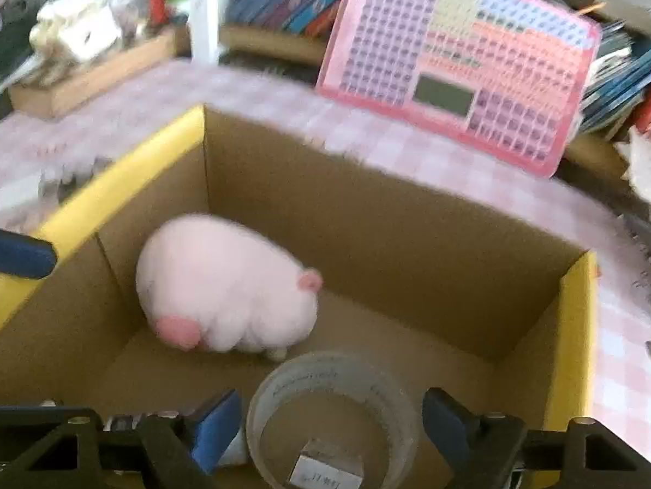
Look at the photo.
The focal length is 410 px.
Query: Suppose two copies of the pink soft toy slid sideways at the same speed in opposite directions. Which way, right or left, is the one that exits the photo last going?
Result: right
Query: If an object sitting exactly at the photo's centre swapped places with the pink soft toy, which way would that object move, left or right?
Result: left
